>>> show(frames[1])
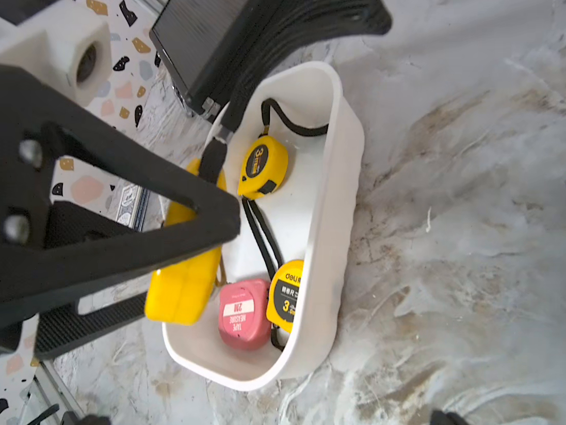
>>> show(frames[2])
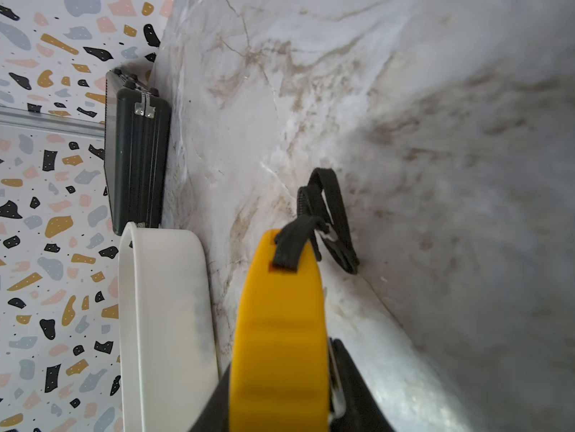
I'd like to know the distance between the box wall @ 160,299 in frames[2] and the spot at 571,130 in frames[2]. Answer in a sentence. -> The box wall @ 160,299 in frames[2] and the spot at 571,130 in frames[2] are 23.7 cm apart.
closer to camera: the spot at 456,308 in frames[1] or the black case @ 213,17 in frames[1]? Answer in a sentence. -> Comparing the spot at 456,308 in frames[1] with the black case @ 213,17 in frames[1], the nearer to the camera is the spot at 456,308 in frames[1].
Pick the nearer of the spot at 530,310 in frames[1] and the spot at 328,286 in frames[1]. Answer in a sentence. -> Between the spot at 328,286 in frames[1] and the spot at 530,310 in frames[1], the nearer to the camera turns out to be the spot at 530,310 in frames[1].
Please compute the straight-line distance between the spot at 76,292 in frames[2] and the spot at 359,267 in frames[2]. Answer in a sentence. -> In the real scene, the spot at 76,292 in frames[2] and the spot at 359,267 in frames[2] are separated by 79.5 cm, point to point.
